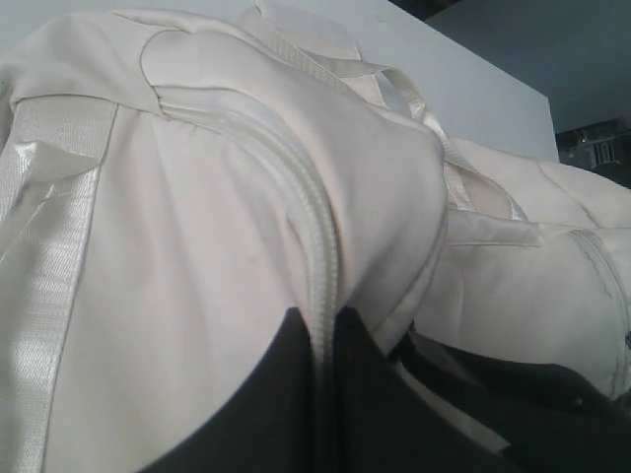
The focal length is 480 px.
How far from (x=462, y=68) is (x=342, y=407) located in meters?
0.65

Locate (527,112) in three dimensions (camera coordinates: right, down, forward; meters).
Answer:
(0.344, -0.165, 0.788)

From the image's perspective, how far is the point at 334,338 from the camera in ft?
0.32

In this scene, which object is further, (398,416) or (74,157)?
(74,157)

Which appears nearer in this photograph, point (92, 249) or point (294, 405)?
point (294, 405)

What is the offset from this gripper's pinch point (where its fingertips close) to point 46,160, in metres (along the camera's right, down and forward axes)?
(-0.126, -0.057, 0.109)

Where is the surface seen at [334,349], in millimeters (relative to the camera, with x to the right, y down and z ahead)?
(4, 26, 95)

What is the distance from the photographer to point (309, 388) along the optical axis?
0.09 metres

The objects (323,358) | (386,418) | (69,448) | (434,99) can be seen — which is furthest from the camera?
(434,99)

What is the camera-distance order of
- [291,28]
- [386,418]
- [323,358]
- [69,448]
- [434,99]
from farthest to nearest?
[434,99] → [291,28] → [69,448] → [323,358] → [386,418]

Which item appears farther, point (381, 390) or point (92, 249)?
point (92, 249)

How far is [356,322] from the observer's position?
107mm

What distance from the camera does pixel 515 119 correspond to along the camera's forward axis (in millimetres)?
741

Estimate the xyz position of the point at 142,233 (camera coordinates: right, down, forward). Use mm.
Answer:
(-83, 9, 236)

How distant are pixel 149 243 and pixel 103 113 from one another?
0.234 ft

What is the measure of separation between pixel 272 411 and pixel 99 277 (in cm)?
17.9

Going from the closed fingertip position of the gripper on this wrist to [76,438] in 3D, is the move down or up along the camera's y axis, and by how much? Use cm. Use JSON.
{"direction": "down", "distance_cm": 5.9}

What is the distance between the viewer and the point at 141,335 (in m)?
0.22

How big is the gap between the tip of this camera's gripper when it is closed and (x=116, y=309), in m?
0.14

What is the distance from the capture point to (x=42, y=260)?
8.68 inches

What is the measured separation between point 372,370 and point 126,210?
18.5 centimetres

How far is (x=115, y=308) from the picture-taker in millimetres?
224

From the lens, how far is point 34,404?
199 mm

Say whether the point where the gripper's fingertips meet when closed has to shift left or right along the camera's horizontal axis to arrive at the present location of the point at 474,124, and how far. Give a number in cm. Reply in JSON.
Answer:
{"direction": "right", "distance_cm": 20.7}

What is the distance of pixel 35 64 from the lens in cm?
24.4

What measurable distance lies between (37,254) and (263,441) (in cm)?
19.5
